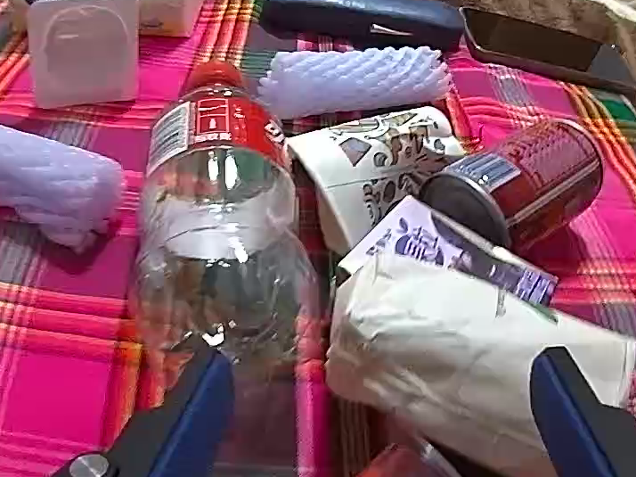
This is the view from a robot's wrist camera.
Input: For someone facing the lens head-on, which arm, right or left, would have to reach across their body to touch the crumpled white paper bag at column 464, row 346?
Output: Right
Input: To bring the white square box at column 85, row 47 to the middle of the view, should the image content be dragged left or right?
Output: Right
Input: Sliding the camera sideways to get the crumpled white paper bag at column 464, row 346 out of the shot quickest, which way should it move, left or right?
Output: Left
